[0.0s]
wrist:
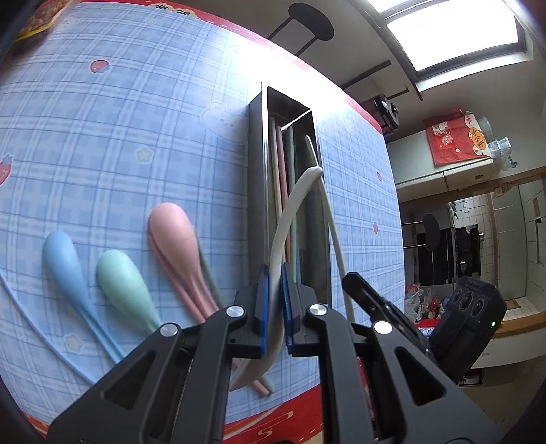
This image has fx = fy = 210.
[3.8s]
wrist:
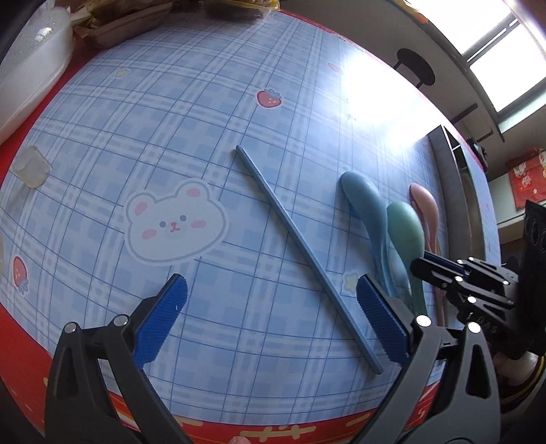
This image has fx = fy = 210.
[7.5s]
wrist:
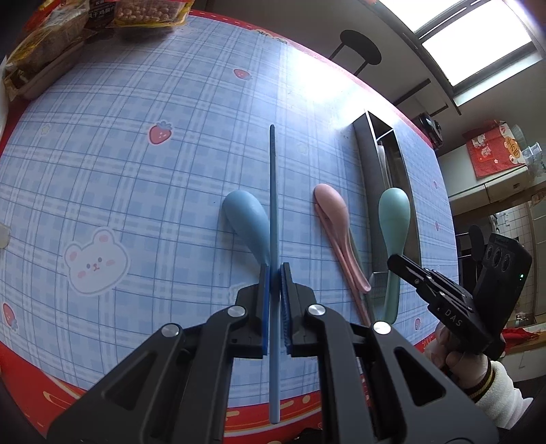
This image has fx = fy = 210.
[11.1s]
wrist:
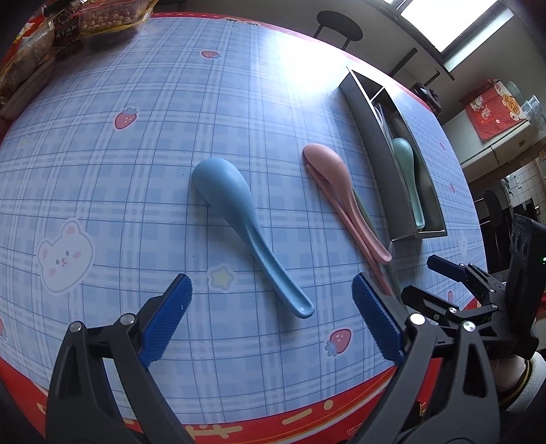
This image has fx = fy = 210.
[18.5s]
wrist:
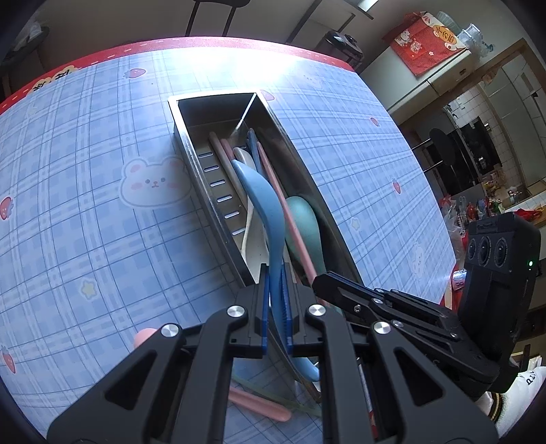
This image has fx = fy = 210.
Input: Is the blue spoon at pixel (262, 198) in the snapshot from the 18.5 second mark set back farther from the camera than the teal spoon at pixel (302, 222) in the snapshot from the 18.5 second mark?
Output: no
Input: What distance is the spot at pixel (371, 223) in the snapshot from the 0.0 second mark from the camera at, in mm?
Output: 436mm
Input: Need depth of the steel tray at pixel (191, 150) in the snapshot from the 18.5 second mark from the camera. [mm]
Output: 141mm
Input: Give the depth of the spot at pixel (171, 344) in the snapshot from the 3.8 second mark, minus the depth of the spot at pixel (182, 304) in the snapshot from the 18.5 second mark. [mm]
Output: -43mm
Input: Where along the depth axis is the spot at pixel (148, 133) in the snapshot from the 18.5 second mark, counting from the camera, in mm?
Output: 169mm
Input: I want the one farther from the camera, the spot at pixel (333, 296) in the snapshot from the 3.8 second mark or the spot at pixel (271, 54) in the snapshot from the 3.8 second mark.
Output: the spot at pixel (271, 54) in the snapshot from the 3.8 second mark
